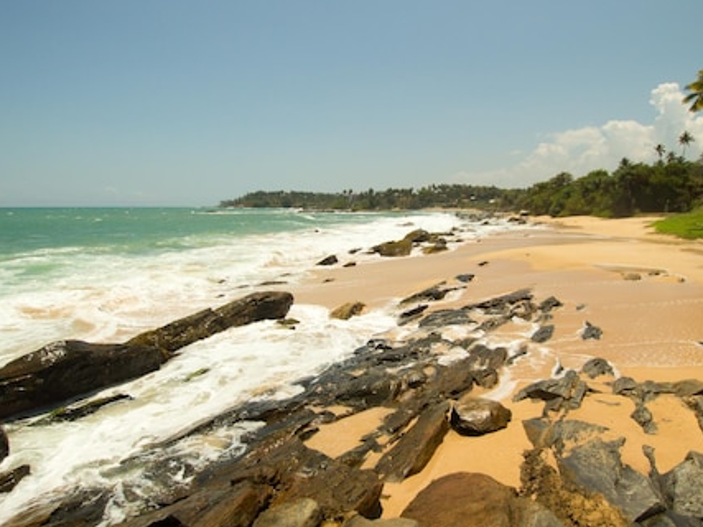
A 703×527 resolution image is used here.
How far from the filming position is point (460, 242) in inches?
1364

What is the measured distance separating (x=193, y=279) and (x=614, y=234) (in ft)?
113

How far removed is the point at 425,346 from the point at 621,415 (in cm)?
443

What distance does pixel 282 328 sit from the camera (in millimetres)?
12056

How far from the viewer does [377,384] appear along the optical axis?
7.52m

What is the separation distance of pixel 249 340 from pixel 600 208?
2675 inches

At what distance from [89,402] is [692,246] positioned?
28954 millimetres

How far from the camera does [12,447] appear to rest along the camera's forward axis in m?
7.06

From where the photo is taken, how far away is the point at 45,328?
13614 mm

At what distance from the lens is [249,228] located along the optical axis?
5754 centimetres

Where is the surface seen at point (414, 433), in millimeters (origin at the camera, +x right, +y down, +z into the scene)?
(890, 2358, 5542)

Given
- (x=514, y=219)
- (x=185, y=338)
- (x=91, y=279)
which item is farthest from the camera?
(x=514, y=219)

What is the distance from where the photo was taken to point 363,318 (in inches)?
500

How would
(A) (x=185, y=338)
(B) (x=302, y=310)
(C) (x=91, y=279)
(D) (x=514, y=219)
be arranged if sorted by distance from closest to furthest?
(A) (x=185, y=338) < (B) (x=302, y=310) < (C) (x=91, y=279) < (D) (x=514, y=219)

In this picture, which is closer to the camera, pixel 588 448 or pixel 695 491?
pixel 695 491

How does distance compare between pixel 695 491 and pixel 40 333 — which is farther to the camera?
pixel 40 333

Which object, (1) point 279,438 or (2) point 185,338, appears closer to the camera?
(1) point 279,438

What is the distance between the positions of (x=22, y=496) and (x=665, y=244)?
3022 cm

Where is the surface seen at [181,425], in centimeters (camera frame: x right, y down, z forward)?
(-287, 278, 717)

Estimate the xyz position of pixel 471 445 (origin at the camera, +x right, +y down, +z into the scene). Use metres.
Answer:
(1.60, 2.39, 5.21)

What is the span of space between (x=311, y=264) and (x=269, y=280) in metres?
6.34

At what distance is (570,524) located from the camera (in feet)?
11.2

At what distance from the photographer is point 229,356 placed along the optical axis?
1020 cm
